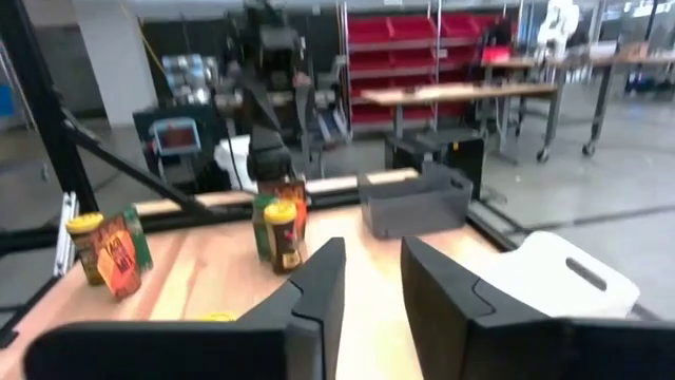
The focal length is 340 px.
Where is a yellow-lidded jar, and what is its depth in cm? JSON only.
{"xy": [82, 225], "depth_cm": 50.1}
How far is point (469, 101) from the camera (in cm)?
463.6
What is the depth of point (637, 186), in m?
2.78
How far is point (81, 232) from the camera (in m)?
0.50
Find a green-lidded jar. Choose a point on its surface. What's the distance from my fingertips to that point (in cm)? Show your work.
Where the fingertips would meet: pixel (372, 249), depth: about 10.9 cm
Green-lidded jar: pixel (264, 200), depth: about 55.1 cm
Ahead = object depth - fingertip depth = 55.1 - 10.9 = 44.2 cm
Right of the fingertips: about -13.2 cm
Down from the fingertips: about -0.4 cm
Distance = sqrt(ahead^2 + right^2 + down^2) = sqrt(44.2^2 + (-13.2)^2 + (-0.4)^2) = 46.1 cm
